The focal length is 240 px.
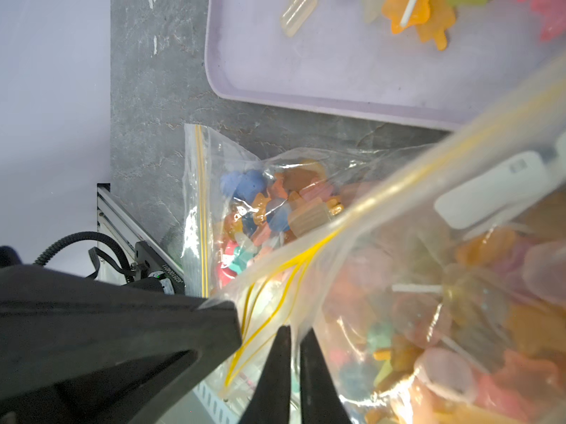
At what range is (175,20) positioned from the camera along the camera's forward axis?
0.251m

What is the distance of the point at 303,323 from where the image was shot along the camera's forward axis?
98mm

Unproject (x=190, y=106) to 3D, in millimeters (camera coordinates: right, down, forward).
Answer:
(-95, -102, 249)

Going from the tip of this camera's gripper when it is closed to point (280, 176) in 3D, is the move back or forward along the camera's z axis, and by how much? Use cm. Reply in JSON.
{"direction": "forward", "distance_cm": 6.5}

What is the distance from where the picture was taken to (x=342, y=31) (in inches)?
5.27

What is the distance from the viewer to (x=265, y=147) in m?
0.186

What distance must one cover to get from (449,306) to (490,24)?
110mm

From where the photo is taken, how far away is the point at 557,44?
0.082 m

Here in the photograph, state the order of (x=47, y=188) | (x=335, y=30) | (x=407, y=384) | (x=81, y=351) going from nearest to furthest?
(x=81, y=351) < (x=407, y=384) < (x=335, y=30) < (x=47, y=188)

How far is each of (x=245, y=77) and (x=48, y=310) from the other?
176mm

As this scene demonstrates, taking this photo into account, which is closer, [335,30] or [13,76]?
[335,30]

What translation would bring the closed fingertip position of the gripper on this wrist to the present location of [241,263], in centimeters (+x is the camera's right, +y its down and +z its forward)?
(-3.6, -1.2, 9.0)

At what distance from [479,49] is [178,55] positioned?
10.49 inches

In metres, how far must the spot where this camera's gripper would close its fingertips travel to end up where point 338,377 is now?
0.054

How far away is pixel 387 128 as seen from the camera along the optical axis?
0.125 m

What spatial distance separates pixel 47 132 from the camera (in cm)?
40.4

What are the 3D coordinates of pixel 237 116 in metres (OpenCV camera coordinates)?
(-0.038, -0.076, 0.203)

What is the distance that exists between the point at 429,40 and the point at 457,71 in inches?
0.77

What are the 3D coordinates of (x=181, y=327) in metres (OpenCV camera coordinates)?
(-0.032, 0.034, 0.077)

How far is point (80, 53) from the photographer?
38.6 cm

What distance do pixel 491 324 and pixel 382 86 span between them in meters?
0.111

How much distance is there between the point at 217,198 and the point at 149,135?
0.610 feet

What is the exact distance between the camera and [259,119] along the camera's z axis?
18.7cm

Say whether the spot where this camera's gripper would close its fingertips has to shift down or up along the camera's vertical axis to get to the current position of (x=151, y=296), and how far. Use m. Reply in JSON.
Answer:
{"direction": "up", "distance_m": 0.022}

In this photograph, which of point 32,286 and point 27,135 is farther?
point 27,135

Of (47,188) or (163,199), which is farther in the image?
(47,188)

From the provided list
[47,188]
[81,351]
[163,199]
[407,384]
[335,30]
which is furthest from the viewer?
[47,188]
